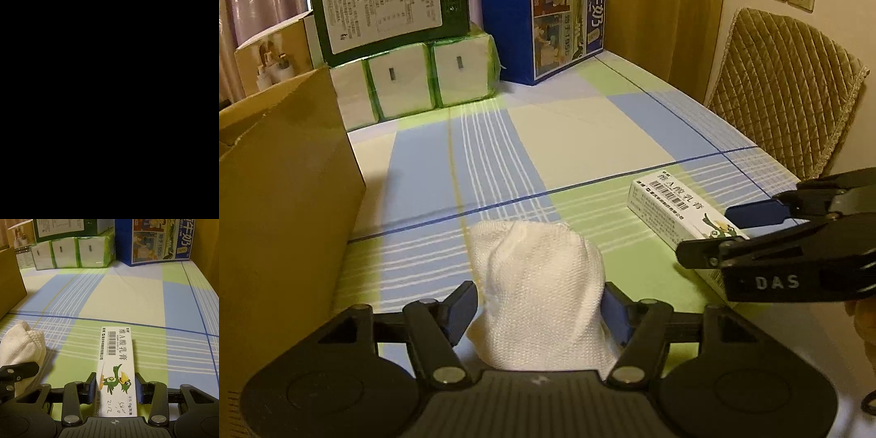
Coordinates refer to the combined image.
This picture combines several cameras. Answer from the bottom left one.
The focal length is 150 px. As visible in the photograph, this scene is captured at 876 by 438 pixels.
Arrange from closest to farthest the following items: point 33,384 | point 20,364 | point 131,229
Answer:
1. point 20,364
2. point 33,384
3. point 131,229

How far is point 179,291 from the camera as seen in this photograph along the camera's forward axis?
30.9 cm

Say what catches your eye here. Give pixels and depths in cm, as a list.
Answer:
- long white ointment box (115,354): 14.6 cm

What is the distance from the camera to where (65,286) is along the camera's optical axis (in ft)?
1.117

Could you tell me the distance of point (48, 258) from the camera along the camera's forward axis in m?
0.406

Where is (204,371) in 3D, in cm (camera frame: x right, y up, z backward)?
(12.8, -5.6, -16.7)

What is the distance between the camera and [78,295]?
30.5 cm

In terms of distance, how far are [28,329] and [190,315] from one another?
268 millimetres

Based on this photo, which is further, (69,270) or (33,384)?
(69,270)

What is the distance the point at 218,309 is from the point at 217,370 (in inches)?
6.65

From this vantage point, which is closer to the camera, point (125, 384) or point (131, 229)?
point (125, 384)

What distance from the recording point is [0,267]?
0.223 metres

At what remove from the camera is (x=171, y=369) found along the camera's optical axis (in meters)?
0.173

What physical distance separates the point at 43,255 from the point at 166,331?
1.385ft

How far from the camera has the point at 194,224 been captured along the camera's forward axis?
37.5 cm

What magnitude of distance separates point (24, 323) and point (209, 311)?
0.329m

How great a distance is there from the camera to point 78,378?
17.1cm

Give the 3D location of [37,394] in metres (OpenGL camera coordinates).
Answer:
(-0.045, -0.040, -0.078)
